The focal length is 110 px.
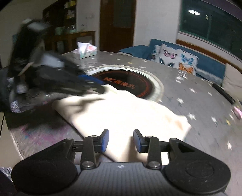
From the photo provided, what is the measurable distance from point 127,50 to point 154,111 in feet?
4.305

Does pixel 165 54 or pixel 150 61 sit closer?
pixel 150 61

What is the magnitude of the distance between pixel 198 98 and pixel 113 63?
0.392 meters

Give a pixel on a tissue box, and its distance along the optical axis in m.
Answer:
(86, 50), 0.558 m

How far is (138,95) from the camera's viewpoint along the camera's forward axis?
0.314 meters

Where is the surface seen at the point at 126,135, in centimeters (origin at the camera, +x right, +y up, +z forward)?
(0.9, -5.0, 17.9)

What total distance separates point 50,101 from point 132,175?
0.986 ft

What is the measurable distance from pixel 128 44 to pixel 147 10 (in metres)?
0.826

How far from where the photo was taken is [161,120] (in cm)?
21.5

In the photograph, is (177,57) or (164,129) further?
(177,57)

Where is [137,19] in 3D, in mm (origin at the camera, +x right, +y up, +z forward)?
(300, 1538, 1584)

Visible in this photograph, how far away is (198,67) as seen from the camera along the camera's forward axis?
4.459 feet

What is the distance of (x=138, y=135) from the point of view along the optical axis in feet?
0.375

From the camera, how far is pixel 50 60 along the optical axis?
161 mm

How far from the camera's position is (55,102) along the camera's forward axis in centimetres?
23.8

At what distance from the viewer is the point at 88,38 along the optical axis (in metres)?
2.231

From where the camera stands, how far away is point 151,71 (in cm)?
46.1

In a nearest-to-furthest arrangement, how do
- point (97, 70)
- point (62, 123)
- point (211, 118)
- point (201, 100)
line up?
point (62, 123), point (211, 118), point (201, 100), point (97, 70)
